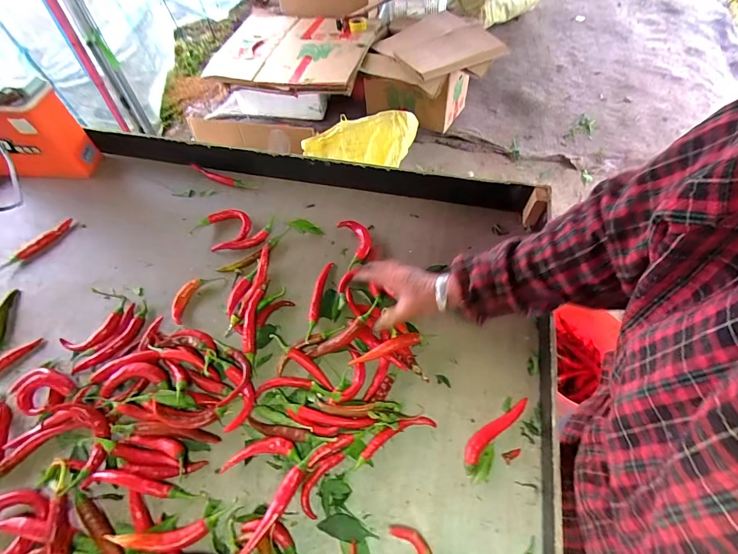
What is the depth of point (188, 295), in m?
0.58
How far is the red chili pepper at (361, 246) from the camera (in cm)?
62.7
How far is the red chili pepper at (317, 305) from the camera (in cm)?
57.4
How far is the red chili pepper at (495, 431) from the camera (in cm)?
45.8
